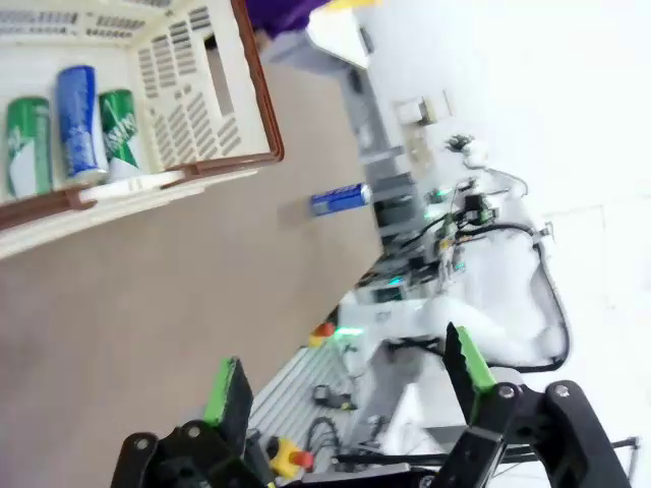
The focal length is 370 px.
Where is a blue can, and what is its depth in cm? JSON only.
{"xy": [356, 195], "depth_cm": 79.8}
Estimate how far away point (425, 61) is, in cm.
379.6
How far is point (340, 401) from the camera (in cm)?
101.9
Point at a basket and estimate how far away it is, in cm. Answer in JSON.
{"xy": [204, 111], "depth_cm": 39.6}
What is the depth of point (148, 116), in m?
0.435
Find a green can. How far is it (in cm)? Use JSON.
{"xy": [120, 134], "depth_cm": 36.3}
